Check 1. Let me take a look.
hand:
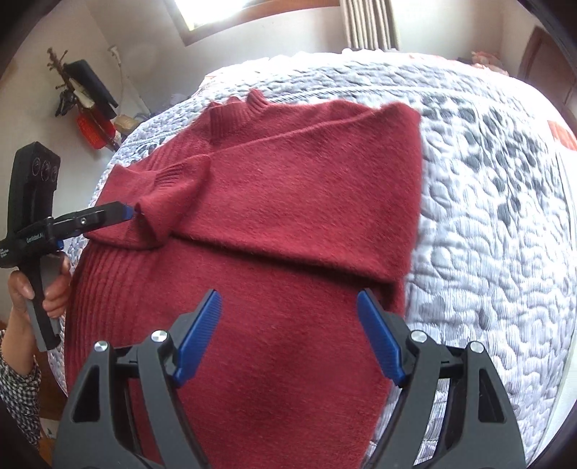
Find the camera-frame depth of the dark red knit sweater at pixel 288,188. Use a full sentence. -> Along the camera's viewing axis, the dark red knit sweater at pixel 288,188 is 20.7 centimetres out.
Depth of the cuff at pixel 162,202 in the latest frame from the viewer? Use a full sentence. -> Relative to the camera, the cuff at pixel 162,202 in the latest frame sits at a depth of 21.7 centimetres.
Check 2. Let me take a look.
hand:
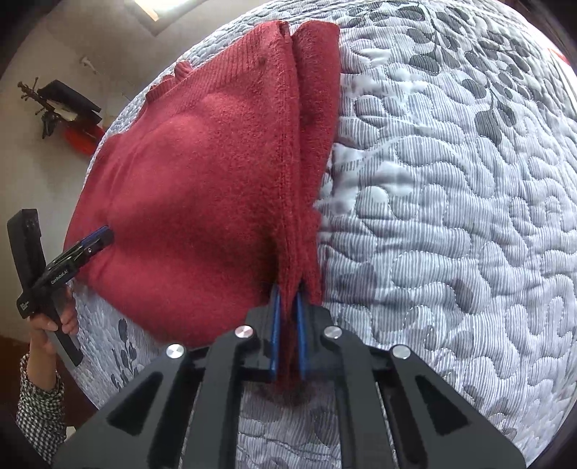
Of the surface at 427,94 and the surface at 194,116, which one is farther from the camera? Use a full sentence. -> Given the surface at 194,116 and the surface at 427,94, the farther one from the lens is the surface at 194,116.
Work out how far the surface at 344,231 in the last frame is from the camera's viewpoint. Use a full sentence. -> Seen from the camera, the surface at 344,231 in the last frame lies at a depth of 11.2 centimetres.
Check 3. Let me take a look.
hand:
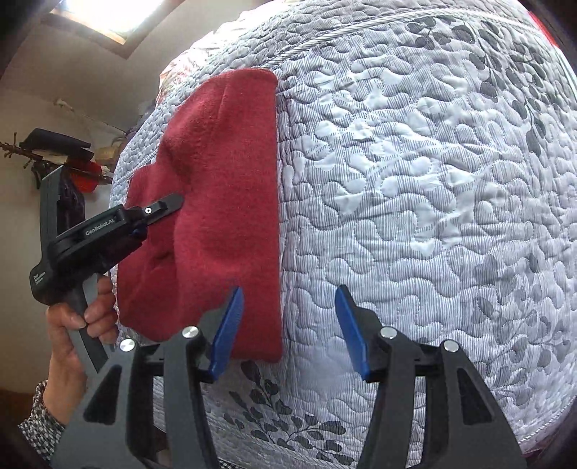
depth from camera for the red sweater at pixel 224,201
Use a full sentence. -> The distance between the camera and the red sweater at pixel 224,201 comes out to 17.2 centimetres.
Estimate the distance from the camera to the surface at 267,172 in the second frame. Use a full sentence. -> The surface at 267,172 in the second frame lies at roughly 11.1 centimetres from the camera.
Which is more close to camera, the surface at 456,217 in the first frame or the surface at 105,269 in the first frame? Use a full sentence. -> Between the surface at 105,269 in the first frame and the surface at 456,217 in the first frame, the nearer to the camera turns out to be the surface at 456,217 in the first frame.
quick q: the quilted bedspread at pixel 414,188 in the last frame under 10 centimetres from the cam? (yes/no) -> No
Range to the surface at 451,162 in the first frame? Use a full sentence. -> In camera coordinates, the surface at 451,162 in the first frame has a depth of 16.9 centimetres.
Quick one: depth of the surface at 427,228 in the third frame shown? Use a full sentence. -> In camera coordinates, the surface at 427,228 in the third frame shown has a depth of 14.2 centimetres.
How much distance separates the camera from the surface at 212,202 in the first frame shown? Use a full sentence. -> The camera is separated from the surface at 212,202 in the first frame shown by 23.5 centimetres.
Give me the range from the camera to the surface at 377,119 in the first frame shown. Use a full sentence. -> Measured from the camera, the surface at 377,119 in the first frame shown is 18.1 centimetres away.
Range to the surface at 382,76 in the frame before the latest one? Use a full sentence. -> The photo places the surface at 382,76 in the frame before the latest one at a depth of 11.0 centimetres.
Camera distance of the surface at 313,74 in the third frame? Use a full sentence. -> The camera is separated from the surface at 313,74 in the third frame by 18.3 centimetres.
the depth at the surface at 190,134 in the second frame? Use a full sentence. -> The surface at 190,134 in the second frame appears at a camera distance of 15.4 centimetres.
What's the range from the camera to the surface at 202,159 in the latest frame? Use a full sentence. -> From the lens, the surface at 202,159 in the latest frame is about 18.0 centimetres away.
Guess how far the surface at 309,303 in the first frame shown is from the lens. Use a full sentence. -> As far as I can tell, the surface at 309,303 in the first frame shown is 15.8 centimetres from the camera.
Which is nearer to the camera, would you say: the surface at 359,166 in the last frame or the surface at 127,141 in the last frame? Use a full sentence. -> The nearer to the camera, of the surface at 359,166 in the last frame and the surface at 127,141 in the last frame, is the surface at 359,166 in the last frame.
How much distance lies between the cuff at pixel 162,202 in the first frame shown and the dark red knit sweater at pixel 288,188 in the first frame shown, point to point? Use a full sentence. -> The actual distance between the cuff at pixel 162,202 in the first frame shown and the dark red knit sweater at pixel 288,188 in the first frame shown is close to 14.2 centimetres.
